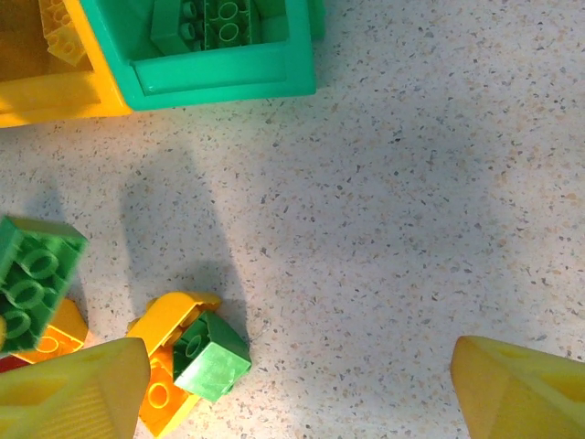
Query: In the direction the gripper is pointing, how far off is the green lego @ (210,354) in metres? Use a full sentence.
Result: Projected onto the approach axis, the distance from the fingertips to the green lego @ (210,354) comes to 0.068 m.
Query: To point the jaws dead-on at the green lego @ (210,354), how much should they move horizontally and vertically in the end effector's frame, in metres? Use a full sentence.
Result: It's 0.045 m left and 0.071 m down in the gripper's frame.
